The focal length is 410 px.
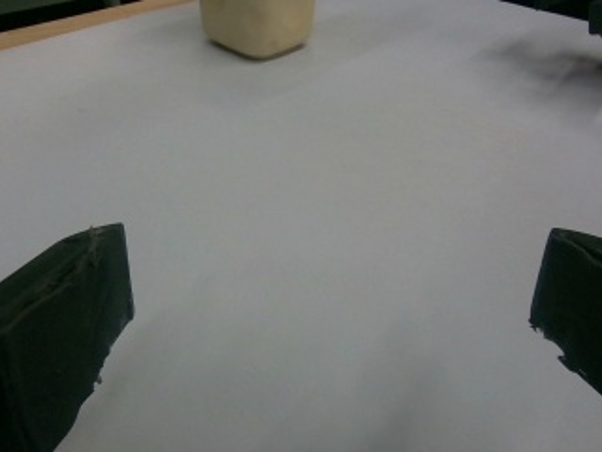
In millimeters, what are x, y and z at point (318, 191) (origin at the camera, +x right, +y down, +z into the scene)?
(10, -20, 234)

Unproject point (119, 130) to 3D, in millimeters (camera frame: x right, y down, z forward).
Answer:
(-118, -62, 262)

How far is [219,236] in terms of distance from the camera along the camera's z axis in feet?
0.666

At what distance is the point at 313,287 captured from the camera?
0.606ft

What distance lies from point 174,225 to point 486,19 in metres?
0.464

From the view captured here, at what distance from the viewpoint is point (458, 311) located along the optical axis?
7.16 inches

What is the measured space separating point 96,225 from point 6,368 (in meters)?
0.159

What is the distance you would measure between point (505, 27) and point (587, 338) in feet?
1.642

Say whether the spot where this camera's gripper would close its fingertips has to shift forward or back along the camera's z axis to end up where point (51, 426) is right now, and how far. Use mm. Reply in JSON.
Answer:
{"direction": "back", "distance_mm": 50}

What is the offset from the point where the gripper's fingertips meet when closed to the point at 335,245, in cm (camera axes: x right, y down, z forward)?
(1.0, 0.2, 9.1)

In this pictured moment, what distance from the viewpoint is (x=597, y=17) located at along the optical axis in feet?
0.987

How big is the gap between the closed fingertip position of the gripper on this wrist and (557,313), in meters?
0.055

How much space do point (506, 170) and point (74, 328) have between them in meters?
0.265

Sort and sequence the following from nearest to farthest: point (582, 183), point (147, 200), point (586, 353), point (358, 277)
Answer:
point (586, 353) < point (358, 277) < point (147, 200) < point (582, 183)

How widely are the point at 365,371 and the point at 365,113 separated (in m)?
0.201

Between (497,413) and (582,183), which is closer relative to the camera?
(497,413)

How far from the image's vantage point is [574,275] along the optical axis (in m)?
0.075

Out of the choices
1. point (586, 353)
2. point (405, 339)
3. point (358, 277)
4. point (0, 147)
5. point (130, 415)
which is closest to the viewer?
point (586, 353)

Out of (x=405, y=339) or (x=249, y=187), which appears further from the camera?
(x=249, y=187)

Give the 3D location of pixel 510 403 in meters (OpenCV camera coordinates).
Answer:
(0.079, 0.067, 0.154)

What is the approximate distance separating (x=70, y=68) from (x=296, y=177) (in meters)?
0.220

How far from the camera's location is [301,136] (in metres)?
0.273

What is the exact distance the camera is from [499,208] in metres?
0.235

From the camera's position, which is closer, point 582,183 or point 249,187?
point 249,187

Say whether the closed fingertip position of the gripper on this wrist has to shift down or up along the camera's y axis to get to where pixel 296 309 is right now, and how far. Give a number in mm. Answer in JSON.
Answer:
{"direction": "down", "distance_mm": 28}

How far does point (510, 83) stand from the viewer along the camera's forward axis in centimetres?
36.0

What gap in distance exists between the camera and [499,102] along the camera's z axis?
331mm
